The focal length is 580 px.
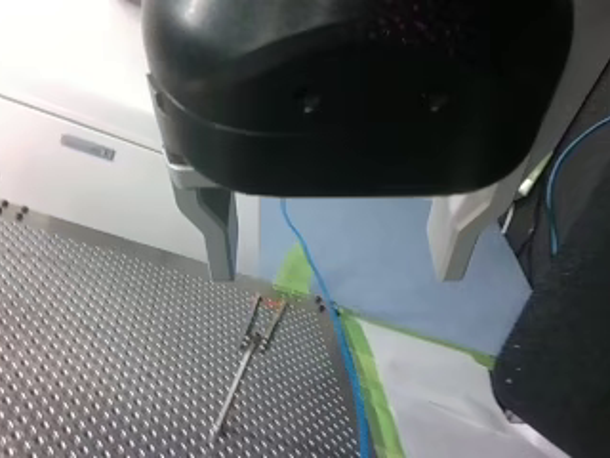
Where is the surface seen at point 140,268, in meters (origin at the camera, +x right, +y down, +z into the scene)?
(-0.250, 0.059, 0.871)

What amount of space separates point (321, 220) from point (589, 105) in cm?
69.8

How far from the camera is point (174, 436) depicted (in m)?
0.582

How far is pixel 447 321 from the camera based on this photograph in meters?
1.186

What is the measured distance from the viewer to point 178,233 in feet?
4.706

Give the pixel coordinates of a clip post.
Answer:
[248, 359]

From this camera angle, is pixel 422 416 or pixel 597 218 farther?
pixel 597 218

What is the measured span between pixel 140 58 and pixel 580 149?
1094 millimetres

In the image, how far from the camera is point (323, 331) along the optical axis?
923 mm

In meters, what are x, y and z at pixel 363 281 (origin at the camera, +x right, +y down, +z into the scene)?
(0.121, 0.110, 1.210)

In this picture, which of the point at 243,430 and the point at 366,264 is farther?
the point at 366,264

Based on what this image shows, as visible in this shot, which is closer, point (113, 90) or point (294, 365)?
point (294, 365)

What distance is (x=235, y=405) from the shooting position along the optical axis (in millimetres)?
663

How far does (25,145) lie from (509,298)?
1132 mm

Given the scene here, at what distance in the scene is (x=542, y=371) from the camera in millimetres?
925

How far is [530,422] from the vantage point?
3.048 feet

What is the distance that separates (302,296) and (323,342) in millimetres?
139

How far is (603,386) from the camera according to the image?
87.2 cm
